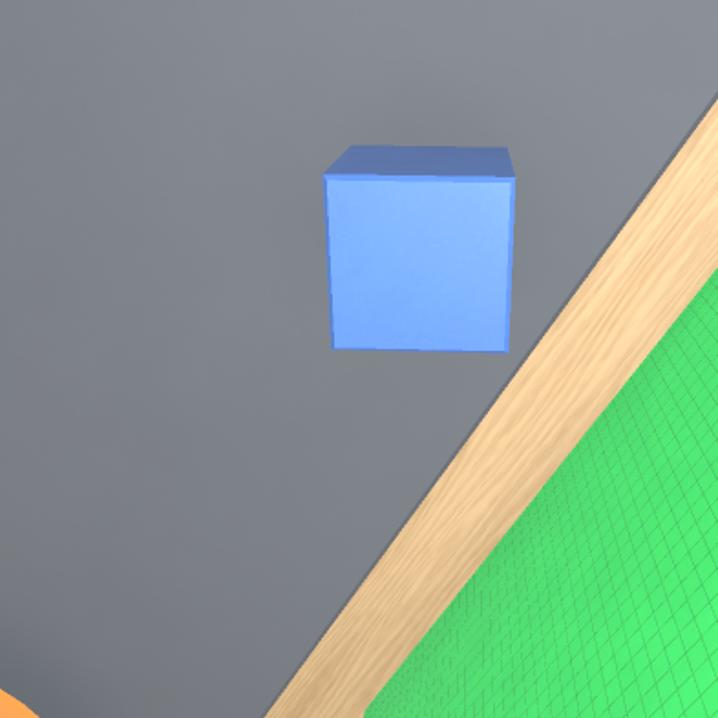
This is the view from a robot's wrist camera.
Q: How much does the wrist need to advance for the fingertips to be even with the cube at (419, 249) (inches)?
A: I'd say 3.3 in.
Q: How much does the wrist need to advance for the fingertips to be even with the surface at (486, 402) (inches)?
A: I'd say 4.9 in.
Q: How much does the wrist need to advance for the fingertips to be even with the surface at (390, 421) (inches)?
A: I'd say 4.9 in.
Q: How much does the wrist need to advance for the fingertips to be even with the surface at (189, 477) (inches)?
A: I'd say 4.9 in.
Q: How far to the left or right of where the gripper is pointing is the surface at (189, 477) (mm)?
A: That's 78 mm left.
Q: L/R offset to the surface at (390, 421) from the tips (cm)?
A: Something like 1.4 cm left.
